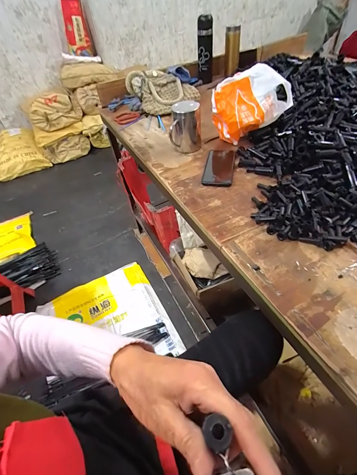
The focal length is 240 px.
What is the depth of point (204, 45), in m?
1.004
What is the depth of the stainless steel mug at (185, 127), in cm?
69.3
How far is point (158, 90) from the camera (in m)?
0.873
